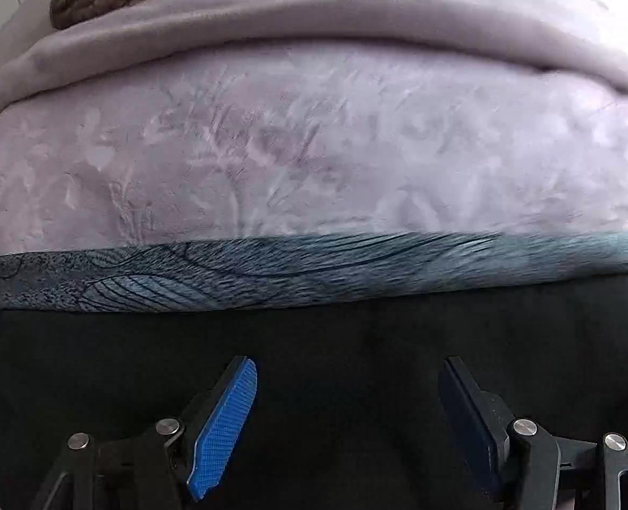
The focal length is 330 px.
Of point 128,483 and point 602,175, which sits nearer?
point 128,483

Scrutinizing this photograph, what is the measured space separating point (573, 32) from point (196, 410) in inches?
17.15

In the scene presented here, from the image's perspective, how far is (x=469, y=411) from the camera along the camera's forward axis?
0.083 metres

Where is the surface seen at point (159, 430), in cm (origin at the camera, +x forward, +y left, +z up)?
(7.6, 4.5, -4.8)

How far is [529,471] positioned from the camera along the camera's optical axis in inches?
2.03

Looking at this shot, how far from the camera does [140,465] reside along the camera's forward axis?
61mm

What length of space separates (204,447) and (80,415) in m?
0.142

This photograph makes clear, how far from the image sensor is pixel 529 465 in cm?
5.3

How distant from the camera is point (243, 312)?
188 millimetres

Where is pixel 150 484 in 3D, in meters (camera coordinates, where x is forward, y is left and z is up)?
(0.055, 0.039, -0.051)

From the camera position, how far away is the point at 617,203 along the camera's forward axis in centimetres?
17.7

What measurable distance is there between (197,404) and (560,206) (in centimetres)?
23.3

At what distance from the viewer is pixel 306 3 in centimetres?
19.4

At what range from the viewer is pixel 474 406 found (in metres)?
0.083

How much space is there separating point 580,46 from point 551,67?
5.8cm

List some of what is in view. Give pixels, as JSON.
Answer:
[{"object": "embossed lilac plush bedspread", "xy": [317, 150]}, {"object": "flat black pants", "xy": [343, 337]}, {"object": "blue-grey patterned band", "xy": [289, 271]}]

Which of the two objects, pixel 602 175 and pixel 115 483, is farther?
pixel 602 175

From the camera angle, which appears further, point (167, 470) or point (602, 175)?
point (602, 175)
